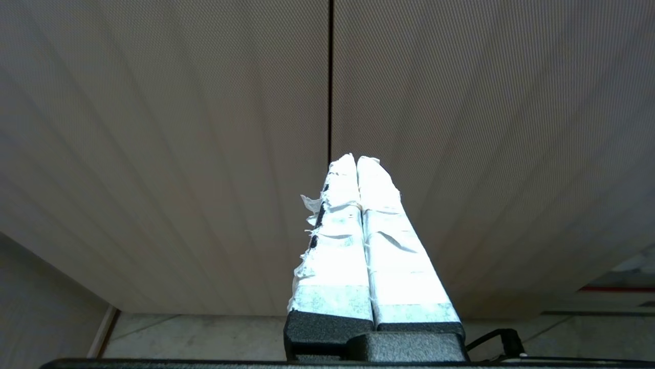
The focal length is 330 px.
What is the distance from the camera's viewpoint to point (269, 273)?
511mm

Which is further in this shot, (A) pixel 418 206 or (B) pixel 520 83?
(A) pixel 418 206

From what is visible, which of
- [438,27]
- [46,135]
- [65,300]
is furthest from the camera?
[65,300]

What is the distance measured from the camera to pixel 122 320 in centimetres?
71.6

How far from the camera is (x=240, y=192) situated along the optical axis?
347mm

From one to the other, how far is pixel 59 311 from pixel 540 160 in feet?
2.488

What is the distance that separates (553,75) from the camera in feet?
0.765

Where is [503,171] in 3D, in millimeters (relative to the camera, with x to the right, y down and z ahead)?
(164, -18, 314)

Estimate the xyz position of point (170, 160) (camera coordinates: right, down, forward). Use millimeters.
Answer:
(-148, -29, 311)

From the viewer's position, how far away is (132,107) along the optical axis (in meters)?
0.263

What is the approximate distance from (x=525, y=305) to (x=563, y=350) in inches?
7.14

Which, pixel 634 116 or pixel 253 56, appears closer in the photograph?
pixel 253 56

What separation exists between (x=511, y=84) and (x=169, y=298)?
62.9 centimetres

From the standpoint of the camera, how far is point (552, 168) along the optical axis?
1.024ft

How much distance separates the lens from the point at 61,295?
58.2 centimetres

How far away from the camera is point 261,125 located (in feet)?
0.895

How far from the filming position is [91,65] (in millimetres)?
235

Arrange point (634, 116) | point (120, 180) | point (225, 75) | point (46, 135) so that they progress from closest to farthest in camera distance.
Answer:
1. point (225, 75)
2. point (634, 116)
3. point (46, 135)
4. point (120, 180)

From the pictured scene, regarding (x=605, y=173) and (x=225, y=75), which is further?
(x=605, y=173)

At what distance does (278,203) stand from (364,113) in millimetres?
149

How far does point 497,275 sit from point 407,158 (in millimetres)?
325

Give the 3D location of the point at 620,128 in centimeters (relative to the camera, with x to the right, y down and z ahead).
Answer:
(23.9, -5.1, 27.3)

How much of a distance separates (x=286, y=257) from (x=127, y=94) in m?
0.285
